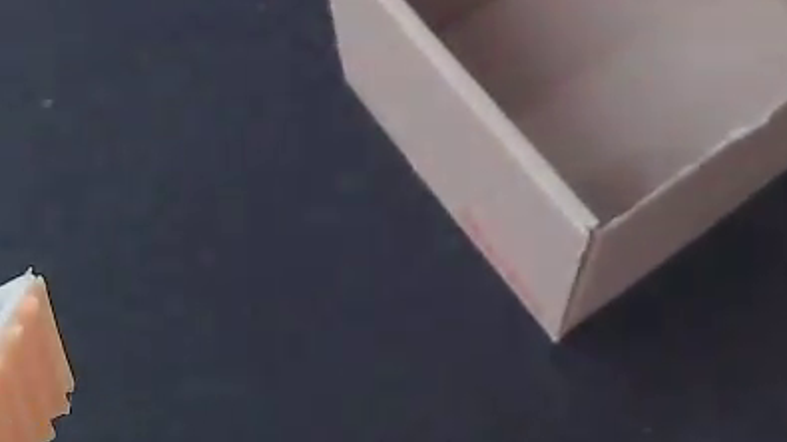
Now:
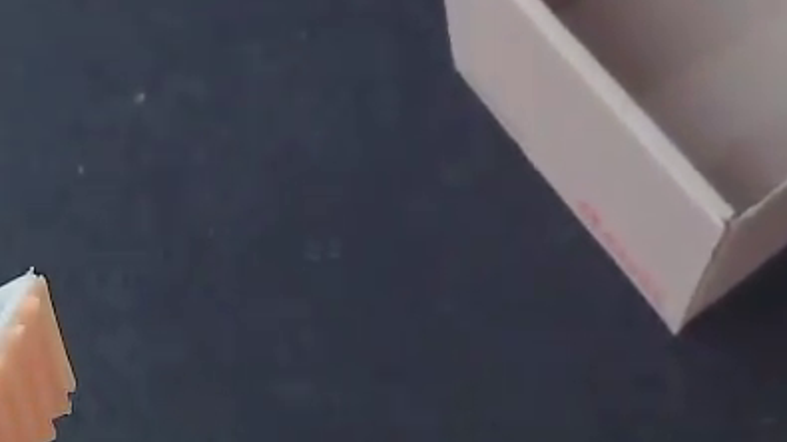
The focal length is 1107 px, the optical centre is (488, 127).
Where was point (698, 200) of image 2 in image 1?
[565, 210]
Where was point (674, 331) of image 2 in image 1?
[554, 340]
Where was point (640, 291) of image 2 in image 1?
[519, 300]
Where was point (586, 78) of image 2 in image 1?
[460, 91]
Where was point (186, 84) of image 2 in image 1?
[87, 95]
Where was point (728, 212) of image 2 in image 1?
[592, 221]
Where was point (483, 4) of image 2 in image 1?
[366, 20]
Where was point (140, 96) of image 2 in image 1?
[44, 106]
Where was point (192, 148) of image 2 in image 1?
[92, 157]
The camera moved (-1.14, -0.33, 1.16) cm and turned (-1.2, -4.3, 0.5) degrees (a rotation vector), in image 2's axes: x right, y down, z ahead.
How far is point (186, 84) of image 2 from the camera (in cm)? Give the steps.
In image 1: (87, 95)
Lens distortion: too large to triangulate
Estimated depth ≈ 39.6 cm
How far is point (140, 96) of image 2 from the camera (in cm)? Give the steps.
In image 1: (44, 106)
Lens distortion: too large to triangulate
Estimated depth ≈ 39.4 cm
